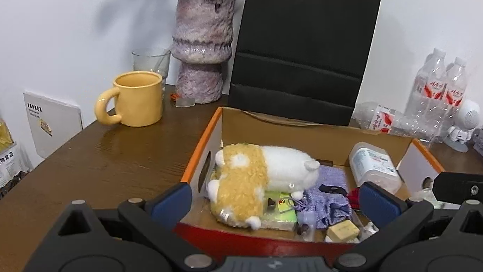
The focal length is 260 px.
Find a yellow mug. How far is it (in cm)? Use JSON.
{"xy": [137, 104], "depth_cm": 41.0}
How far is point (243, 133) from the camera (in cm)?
40.1
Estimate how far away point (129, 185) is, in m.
0.300
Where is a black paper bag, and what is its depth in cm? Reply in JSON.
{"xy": [303, 42], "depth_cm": 48.3}
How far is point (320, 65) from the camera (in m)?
0.495
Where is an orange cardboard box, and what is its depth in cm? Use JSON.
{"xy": [203, 141], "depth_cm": 29.5}
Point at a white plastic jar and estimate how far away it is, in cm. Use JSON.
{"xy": [374, 165], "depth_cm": 35.2}
